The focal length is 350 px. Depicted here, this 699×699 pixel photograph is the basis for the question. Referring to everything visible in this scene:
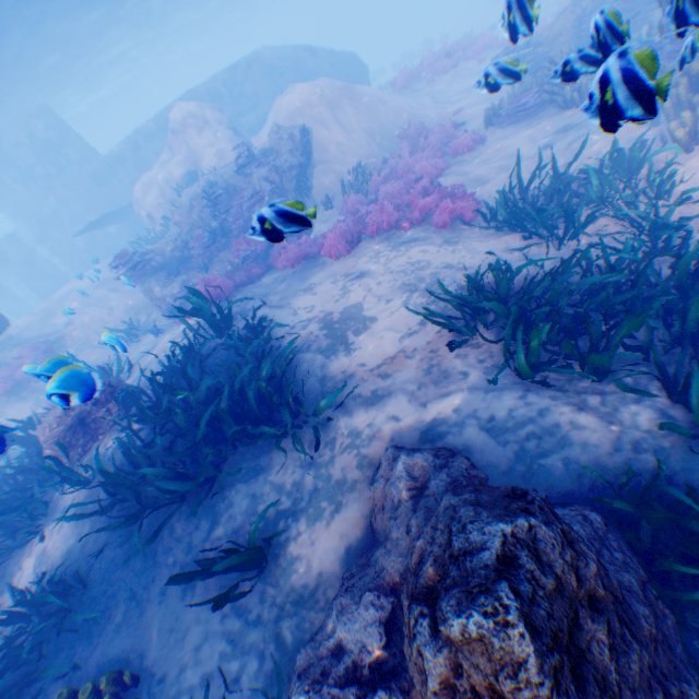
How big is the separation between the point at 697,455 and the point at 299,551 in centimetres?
469

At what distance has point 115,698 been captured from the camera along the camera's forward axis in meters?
4.30

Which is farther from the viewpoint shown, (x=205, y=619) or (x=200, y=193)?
(x=200, y=193)

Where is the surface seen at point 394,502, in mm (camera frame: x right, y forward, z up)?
(511, 3941, -1731)

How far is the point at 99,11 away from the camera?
2270 centimetres

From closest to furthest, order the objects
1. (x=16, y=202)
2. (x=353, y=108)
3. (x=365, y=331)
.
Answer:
1. (x=365, y=331)
2. (x=353, y=108)
3. (x=16, y=202)

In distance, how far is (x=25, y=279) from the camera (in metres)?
26.8

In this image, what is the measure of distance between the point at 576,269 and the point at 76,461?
1070 cm

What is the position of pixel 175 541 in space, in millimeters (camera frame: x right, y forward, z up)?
(-2621, 5258, -2884)

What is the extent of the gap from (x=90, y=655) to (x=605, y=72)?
8.45 meters

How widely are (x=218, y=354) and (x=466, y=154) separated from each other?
10.8 m

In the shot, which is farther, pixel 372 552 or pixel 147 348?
pixel 147 348

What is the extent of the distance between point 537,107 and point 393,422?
40.7ft

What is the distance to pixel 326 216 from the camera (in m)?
13.9

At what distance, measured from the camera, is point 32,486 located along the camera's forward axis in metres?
7.62

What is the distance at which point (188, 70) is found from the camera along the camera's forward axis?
5900cm

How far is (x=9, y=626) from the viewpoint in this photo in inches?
230

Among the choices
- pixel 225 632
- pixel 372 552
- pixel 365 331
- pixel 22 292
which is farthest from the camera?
pixel 22 292

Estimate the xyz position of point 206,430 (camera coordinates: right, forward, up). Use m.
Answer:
(-2.52, 6.18, -1.44)

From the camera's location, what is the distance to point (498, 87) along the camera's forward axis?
543 cm

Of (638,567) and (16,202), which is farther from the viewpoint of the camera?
(16,202)

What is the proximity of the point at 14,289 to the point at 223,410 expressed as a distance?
1793 inches

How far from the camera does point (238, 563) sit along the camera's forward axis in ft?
11.9
